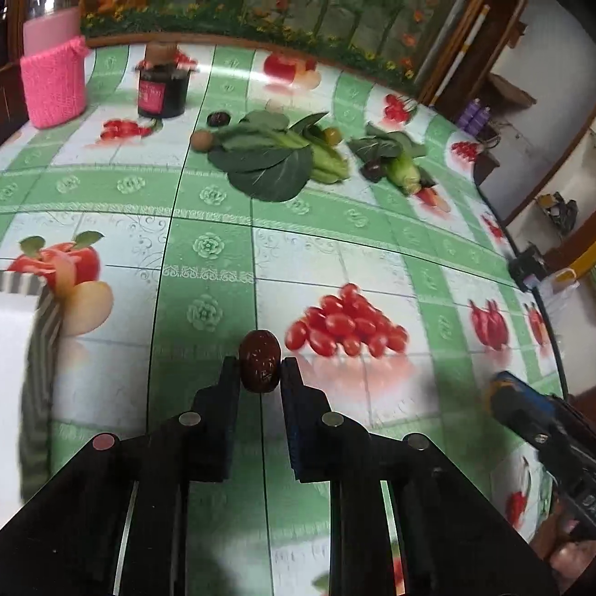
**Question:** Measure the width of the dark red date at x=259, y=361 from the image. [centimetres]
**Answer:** Looks like 1.8 cm.

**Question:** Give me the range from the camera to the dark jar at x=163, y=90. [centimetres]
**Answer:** Roughly 22.5 cm from the viewpoint.

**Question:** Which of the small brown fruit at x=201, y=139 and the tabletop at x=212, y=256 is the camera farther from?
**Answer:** The small brown fruit is the farther one.

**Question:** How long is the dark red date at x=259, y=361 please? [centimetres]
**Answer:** It's 2.9 cm long.

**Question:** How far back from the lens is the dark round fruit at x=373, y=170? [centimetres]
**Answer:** Somewhere near 27.7 cm.

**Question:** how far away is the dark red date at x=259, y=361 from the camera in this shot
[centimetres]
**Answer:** About 11.9 cm.

